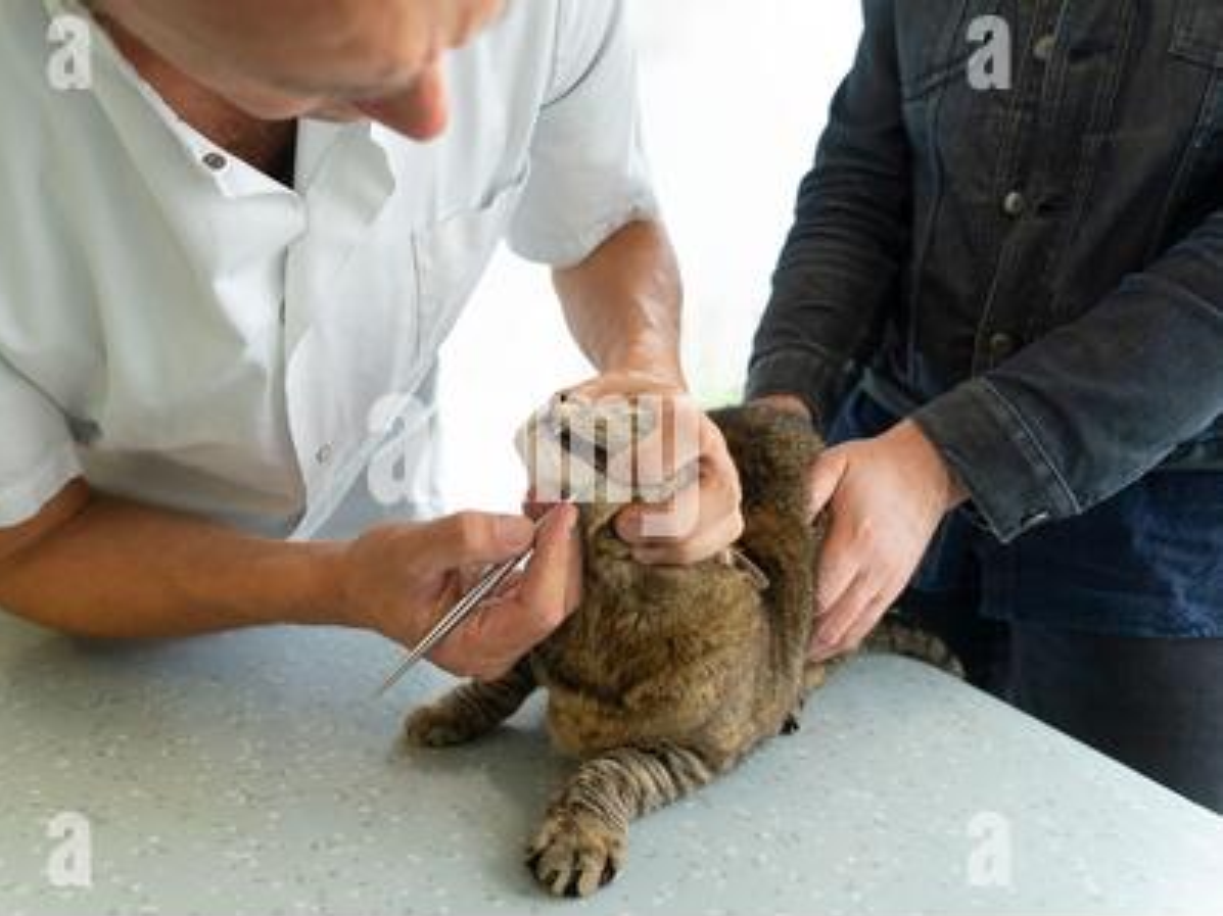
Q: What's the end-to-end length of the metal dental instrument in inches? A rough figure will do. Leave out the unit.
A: 6
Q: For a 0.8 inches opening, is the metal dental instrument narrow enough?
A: Yes.
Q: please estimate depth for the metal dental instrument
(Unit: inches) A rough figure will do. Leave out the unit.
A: 45
